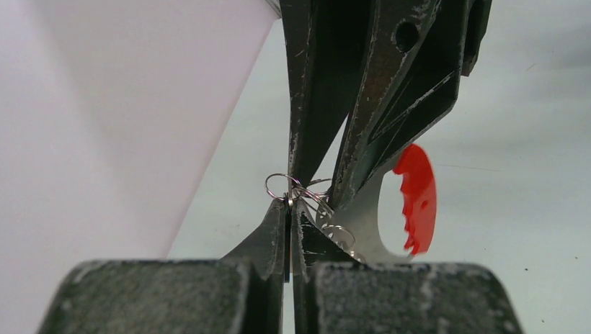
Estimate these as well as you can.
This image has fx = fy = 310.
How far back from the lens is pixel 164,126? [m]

about 0.684 m

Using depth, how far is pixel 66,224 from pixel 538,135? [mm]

about 744 mm

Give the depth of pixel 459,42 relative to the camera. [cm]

about 11.7 cm

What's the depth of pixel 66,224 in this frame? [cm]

about 56.3 cm

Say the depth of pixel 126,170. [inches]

about 24.9 in

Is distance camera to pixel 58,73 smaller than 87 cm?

yes

